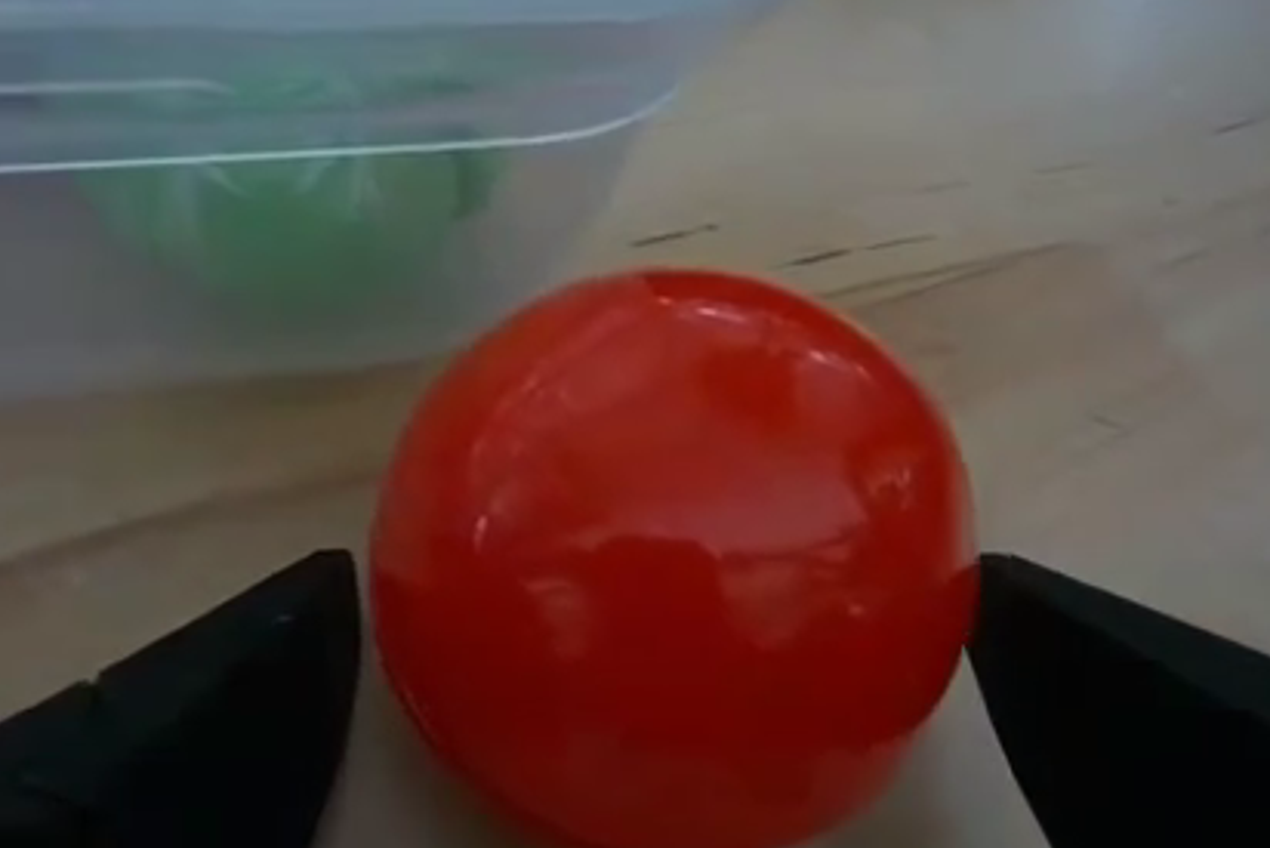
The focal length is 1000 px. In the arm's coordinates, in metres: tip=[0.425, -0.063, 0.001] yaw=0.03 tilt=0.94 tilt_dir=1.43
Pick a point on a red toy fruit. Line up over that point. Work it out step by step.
Red toy fruit: pixel (658, 565)
Going straight down, the gripper lands at: (666, 609)
Error right in the picture ≈ -0.009 m
Error up in the picture ≈ -0.008 m, ignoring height (the point only appears above the landing spot because of the viewpoint)
Picture right, in the arm's axes = (cos(yaw), sin(yaw)) = (cos(0.03), sin(0.03)) = (1.000, 0.030)
Picture up, in the arm's axes = (-sin(yaw), cos(yaw)) = (-0.030, 1.000)
Move = error right * picture right + error up * picture up = -0.009 * (1.000, 0.030) + (-0.008) * (-0.030, 1.000) = (-0.009, -0.008) m
New position = tip + move = (0.425, -0.063) + (-0.009, -0.008) = (0.416, -0.071) m
Length of the move = sqrt((-0.009)^2 + (-0.008)^2) = 0.012 m
Lined up to begin with (within 0.02 m)? 0.012 < 0.02, so yes
